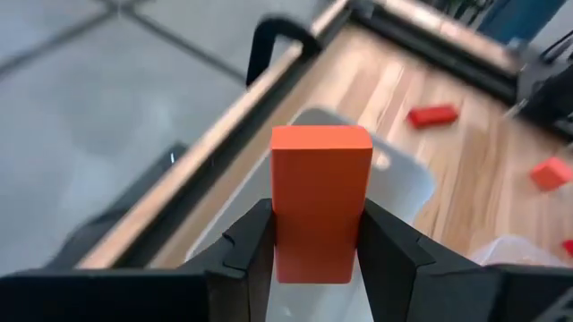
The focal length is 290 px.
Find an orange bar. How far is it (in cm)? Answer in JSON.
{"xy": [320, 200], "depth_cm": 9.0}
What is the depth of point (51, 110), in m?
1.232
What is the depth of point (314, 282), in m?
0.108
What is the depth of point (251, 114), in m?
0.347
